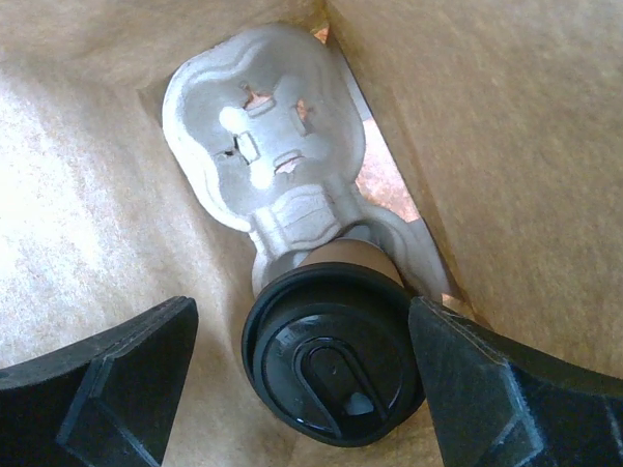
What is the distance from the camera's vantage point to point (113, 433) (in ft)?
0.28

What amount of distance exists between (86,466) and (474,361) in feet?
0.27

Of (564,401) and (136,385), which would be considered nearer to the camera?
(564,401)

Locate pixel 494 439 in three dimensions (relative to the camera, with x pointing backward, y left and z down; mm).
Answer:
(-83, -38, 42)

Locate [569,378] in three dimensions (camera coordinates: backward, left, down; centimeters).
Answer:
(-7.2, -4.6, 2.6)

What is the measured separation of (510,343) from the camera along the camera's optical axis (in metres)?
0.10

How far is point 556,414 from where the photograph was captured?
6.3cm

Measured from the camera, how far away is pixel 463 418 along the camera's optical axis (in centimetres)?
9.9

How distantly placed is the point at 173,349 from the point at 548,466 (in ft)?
0.32

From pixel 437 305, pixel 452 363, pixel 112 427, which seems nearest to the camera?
pixel 112 427

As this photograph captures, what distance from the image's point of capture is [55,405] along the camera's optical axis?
6.5 centimetres

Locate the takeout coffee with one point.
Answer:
(332,366)

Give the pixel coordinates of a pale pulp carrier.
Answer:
[259,133]

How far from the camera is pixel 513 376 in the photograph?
77 mm

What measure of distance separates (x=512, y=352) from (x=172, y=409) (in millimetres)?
97

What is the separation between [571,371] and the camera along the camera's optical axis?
0.08m

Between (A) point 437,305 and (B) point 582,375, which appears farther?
(A) point 437,305

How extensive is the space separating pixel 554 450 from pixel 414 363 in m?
0.09

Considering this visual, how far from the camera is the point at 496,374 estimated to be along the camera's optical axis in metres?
0.08
